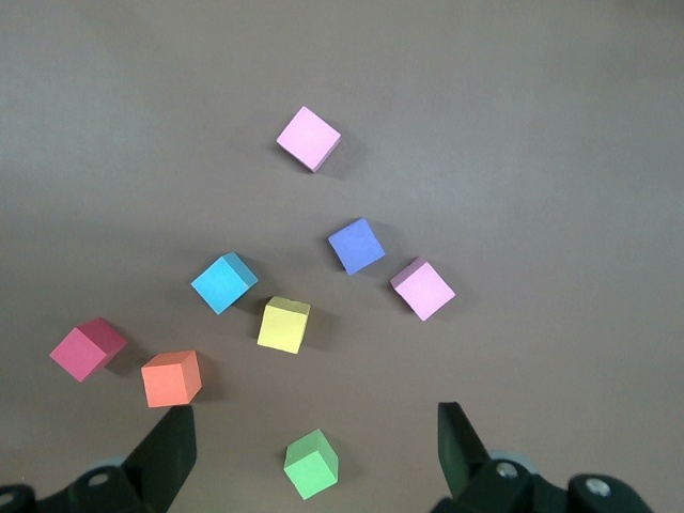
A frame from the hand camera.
[request] Can you tell how far the green cube is from the camera? Report lengths in cm.
[reply] 61.3
[request] How much is the width of the green cube? Report lengths in cm.
[reply] 8.1
